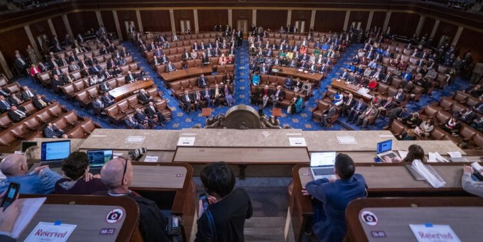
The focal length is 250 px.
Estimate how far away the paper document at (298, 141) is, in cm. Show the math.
Endpoints: (288, 141), (306, 141)
Real span ≈ 33.9 cm
Span in pixels = 306 - 288 = 18 px
Distance from the camera = focal length * real span / span in pixels = 250 * 33.9 / 18 = 470.8 cm
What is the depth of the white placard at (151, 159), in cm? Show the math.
Endpoints: (144, 158), (158, 159)
Real span ≈ 25.7 cm
Span in pixels = sqrt((158 - 144)^2 + (159 - 158)^2) = 14 px
Distance from the camera = focal length * real span / span in pixels = 250 * 25.7 / 14 = 458.9 cm
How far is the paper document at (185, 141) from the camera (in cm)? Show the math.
Endpoints: (177, 141), (194, 141)
Real span ≈ 33.3 cm
Span in pixels = 194 - 177 = 17 px
Distance from the camera = focal length * real span / span in pixels = 250 * 33.3 / 17 = 489.7 cm
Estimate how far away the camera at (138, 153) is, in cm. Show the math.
Endpoints: (128, 155), (147, 150)
Real span ≈ 34.7 cm
Span in pixels = sqrt((147 - 128)^2 + (155 - 150)^2) = 20 px
Distance from the camera = focal length * real span / span in pixels = 250 * 34.7 / 20 = 433.8 cm
